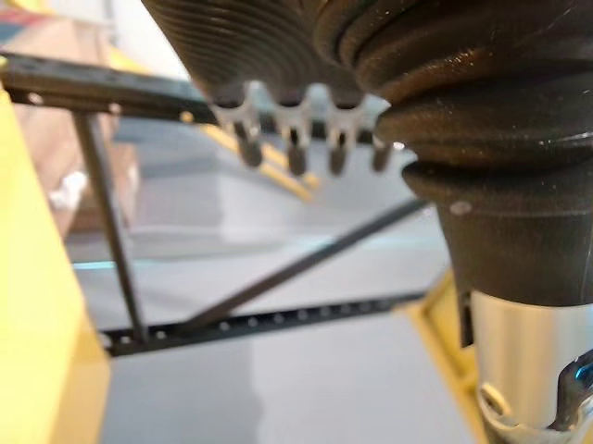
Q: What distance separates the surface at 478,273 from the camera in centimetres?
A: 7.8 centimetres
Q: Depth reading at the surface at 534,417 in centimetres?
A: 10.7 centimetres
Q: What's the depth to the surface at 449,134 in centimetres?
A: 6.1 centimetres
Q: What distance separates the surface at 411,68 from the camera in centimetres?
A: 6.1 centimetres
Q: Could you tell me how far apart the surface at 523,305 and the surface at 416,78 really are in centimetres?
A: 6.4 centimetres
